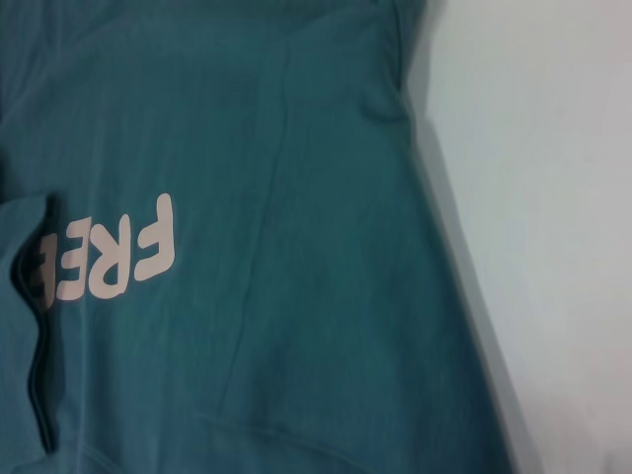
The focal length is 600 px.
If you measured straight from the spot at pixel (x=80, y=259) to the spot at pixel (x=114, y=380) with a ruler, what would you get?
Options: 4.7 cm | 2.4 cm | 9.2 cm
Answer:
9.2 cm
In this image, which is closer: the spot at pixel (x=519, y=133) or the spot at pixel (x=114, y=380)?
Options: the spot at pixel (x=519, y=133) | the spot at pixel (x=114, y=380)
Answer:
the spot at pixel (x=519, y=133)
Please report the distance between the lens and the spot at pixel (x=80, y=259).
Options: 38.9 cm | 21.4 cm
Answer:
38.9 cm
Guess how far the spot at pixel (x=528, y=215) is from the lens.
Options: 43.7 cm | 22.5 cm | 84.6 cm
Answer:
22.5 cm
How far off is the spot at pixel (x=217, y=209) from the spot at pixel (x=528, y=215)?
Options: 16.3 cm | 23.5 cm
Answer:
16.3 cm
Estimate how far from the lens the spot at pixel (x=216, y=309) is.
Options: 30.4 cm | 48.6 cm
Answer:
30.4 cm
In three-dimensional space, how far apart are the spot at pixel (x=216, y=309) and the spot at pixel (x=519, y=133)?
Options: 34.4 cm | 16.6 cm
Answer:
16.6 cm
